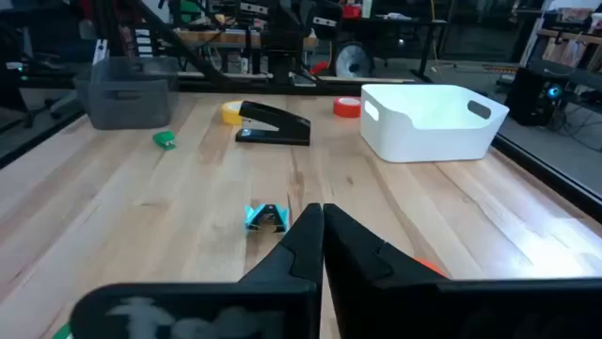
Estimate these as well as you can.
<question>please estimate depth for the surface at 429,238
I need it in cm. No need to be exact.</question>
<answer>32</answer>
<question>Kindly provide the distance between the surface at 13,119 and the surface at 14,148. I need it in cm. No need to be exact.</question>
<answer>286</answer>
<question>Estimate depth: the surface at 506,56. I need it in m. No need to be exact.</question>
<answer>4.70</answer>
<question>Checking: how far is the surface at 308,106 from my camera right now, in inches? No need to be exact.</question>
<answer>26</answer>
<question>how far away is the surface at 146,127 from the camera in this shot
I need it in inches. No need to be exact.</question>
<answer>20</answer>
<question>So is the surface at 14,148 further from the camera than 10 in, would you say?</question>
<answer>yes</answer>
